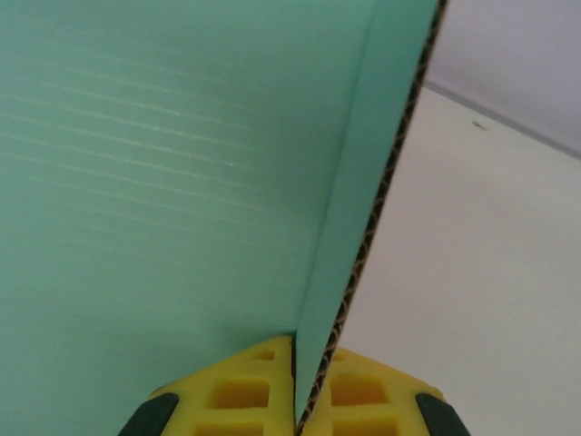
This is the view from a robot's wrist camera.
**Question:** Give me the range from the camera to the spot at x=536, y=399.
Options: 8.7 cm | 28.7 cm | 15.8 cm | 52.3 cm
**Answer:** 28.7 cm

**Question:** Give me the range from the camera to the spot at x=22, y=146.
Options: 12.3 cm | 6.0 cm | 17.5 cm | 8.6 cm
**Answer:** 8.6 cm

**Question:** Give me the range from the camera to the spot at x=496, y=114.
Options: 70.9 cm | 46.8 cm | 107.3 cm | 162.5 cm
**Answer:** 46.8 cm

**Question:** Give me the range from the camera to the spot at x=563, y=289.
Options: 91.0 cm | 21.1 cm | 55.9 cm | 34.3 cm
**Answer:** 34.3 cm

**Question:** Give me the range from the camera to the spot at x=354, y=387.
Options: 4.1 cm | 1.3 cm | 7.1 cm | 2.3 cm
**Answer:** 7.1 cm

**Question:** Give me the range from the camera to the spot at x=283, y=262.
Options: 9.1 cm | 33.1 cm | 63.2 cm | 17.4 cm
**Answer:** 9.1 cm

